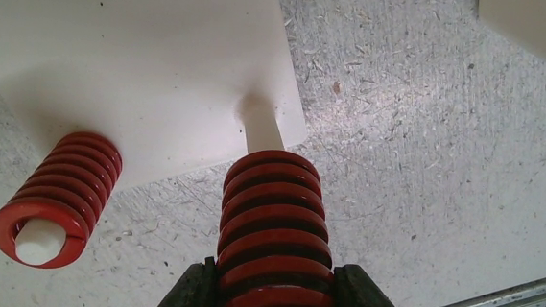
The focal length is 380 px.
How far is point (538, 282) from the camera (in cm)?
27.6
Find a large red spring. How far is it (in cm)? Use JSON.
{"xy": [67, 192], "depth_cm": 12.9}
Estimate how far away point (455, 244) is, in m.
0.245
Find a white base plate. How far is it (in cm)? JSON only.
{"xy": [131, 32], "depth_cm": 15.0}
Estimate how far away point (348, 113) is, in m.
0.190
